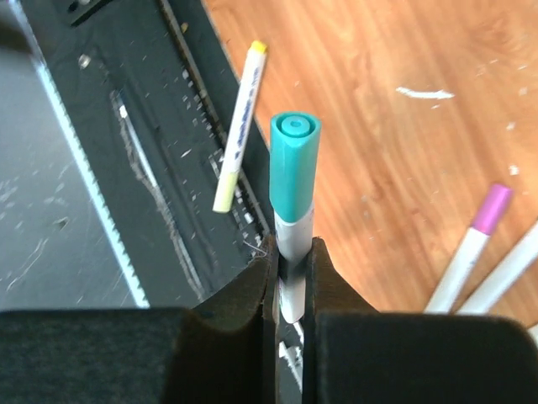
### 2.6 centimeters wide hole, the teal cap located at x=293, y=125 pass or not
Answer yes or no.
Yes.

